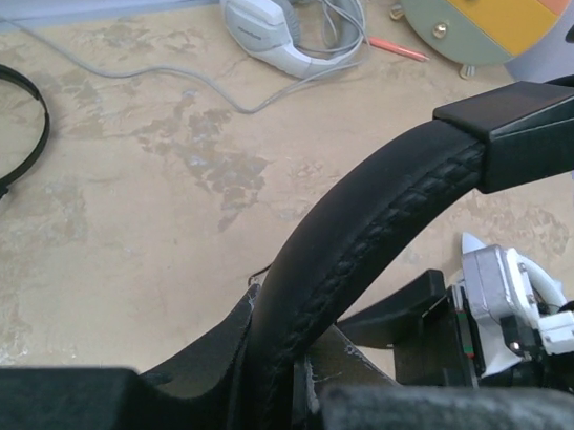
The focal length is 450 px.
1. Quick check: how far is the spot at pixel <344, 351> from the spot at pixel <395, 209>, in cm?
About 3.4 centimetres.
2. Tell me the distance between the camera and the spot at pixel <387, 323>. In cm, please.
About 32.6 centimetres.
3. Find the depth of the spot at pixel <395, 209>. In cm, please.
About 7.7 centimetres.
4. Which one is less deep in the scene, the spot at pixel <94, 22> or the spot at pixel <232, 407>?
The spot at pixel <232, 407>.
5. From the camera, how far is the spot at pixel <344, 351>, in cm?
About 9.3 centimetres.
